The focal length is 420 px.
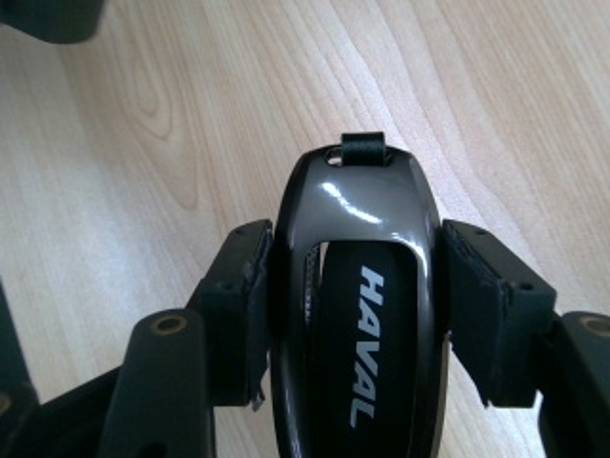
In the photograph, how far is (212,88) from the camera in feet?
0.646

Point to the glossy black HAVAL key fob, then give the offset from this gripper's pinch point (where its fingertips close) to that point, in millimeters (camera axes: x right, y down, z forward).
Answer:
(359, 287), offset (-3, 5, -32)

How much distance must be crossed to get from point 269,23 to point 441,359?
0.571 feet

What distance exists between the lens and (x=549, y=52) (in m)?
0.178

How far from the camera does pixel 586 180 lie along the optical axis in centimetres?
17.1

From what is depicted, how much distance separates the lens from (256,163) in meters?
0.190

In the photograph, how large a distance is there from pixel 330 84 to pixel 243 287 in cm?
14.3

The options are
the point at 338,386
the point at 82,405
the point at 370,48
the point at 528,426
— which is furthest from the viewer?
the point at 370,48

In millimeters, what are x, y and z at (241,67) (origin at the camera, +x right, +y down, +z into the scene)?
(-30, -76, 196)

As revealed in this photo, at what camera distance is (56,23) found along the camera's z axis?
10.3cm

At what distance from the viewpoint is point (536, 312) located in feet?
0.216

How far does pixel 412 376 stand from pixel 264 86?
0.154m

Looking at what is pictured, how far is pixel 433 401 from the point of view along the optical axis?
0.080 metres

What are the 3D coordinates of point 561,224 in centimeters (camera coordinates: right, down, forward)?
(10.9, -0.2, 17.1)

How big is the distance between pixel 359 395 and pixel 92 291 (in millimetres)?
157

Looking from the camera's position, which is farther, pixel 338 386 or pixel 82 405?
pixel 338 386

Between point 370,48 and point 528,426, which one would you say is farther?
point 370,48

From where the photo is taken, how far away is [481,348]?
2.87 inches
